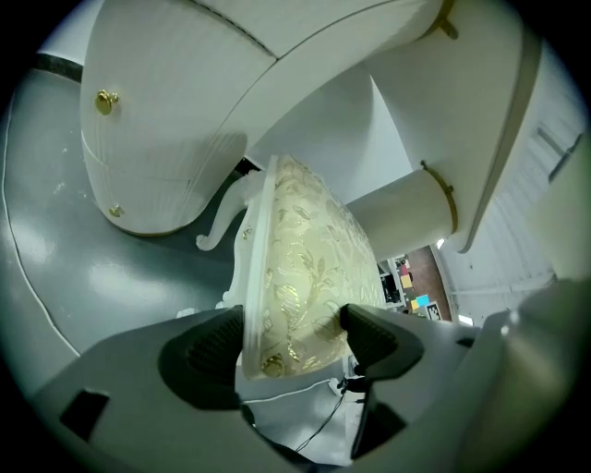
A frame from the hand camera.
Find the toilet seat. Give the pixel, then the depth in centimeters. The camera can't see the toilet seat from here.
Find the stool seat. Give the pixel, then the depth in centimeters. (305, 276), 9 cm
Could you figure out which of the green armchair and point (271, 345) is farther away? The camera can't see the green armchair from here.
